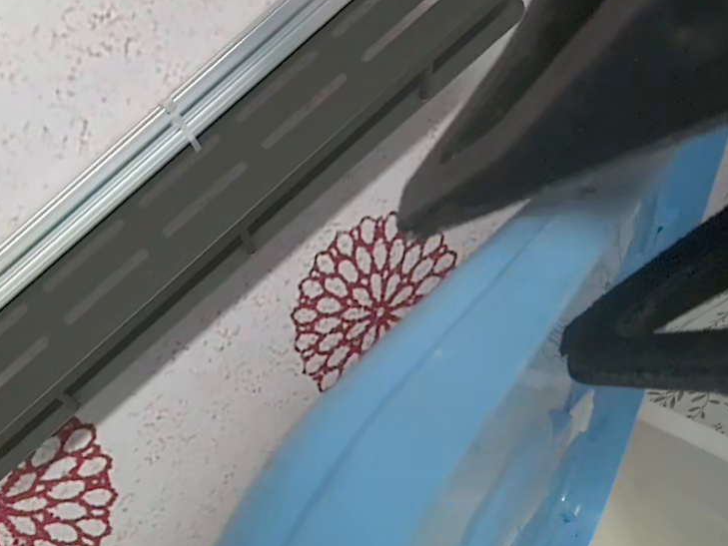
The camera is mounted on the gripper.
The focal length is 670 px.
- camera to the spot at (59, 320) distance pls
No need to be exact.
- about 431 millimeters
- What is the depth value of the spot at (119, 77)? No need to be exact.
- about 474 millimeters
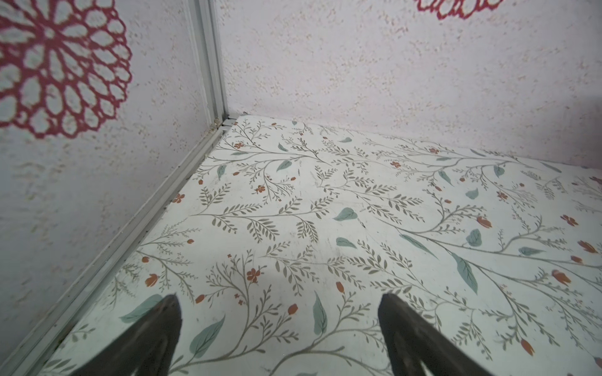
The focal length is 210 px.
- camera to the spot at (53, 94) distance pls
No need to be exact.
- about 199 millimeters
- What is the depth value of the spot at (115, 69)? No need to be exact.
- about 253 millimeters
